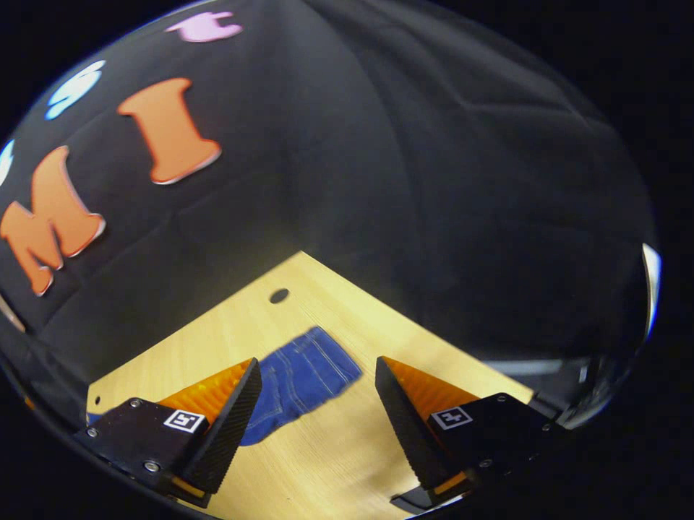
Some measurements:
Distance (the surface at (249, 214), the surface at (121, 323)) - 51.8 cm
the surface at (224, 188) camera distance - 45.4 cm
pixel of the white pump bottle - Not in view
